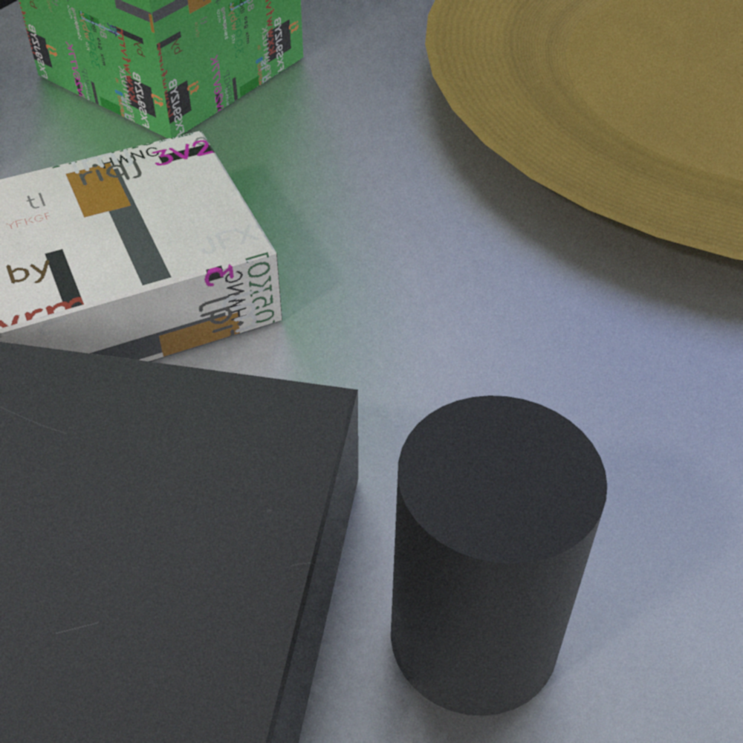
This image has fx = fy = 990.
> Need depth of the cylinder at (490, 549) from the camera. (Unit: centimetres) Tell me briefly.
Around 16.8 cm.
> What depth would a depth sensor at the camera report for the spot at pixel (682, 61)? (Unit: centimetres) Tell me briefly.
Looks like 38.8 cm.
> Quick one: the spot at pixel (372, 145) nearer the lens than the spot at pixel (151, 374)?
nope
> Guess how far the spot at pixel (570, 368) is from the lens. (Unit: centimetres) Tell me briefly.
It's roughly 28.0 cm from the lens.
> What distance separates the spot at pixel (21, 339) from the camera? (Unit: centimetres) Tell me briefly.
I'd estimate 25.5 cm.
> Camera-to-spot at pixel (296, 56) range? (Unit: centimetres) Tell me briefly.
About 39.0 cm from the camera.
> Looking at this photo, what's the depth of the spot at pixel (666, 702)? (Unit: centimetres) Tell me briefly.
The camera is 21.3 cm from the spot at pixel (666, 702).
